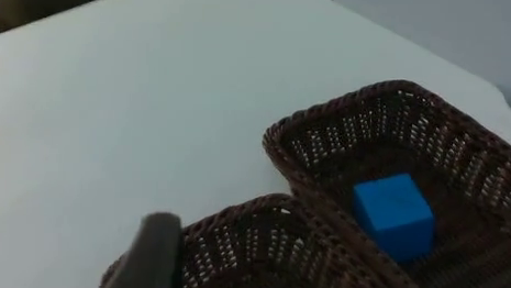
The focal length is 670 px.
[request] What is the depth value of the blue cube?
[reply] Maybe 56.0cm.
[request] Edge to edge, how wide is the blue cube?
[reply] The blue cube: about 5.6cm.
